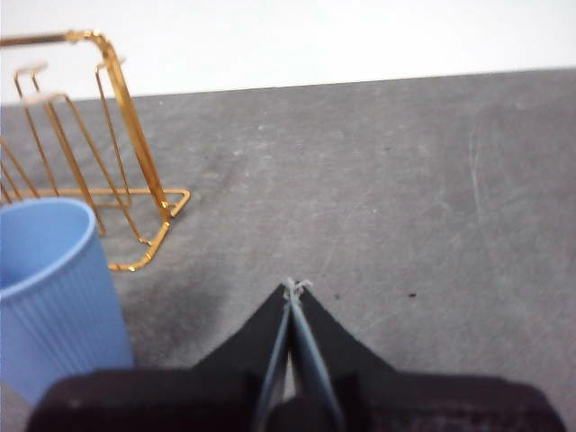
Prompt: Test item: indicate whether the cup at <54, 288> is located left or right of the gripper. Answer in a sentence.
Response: Relative to my fingers, the cup at <54, 288> is on my left.

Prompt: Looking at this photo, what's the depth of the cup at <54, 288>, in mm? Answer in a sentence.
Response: Looking through the camera, the cup at <54, 288> is about 186 mm away.

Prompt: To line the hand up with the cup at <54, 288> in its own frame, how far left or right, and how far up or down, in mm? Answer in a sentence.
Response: In the gripper's own frame, pointing the fingers straight at the cup at <54, 288> calls for a shift of 109 mm left and 26 mm down.

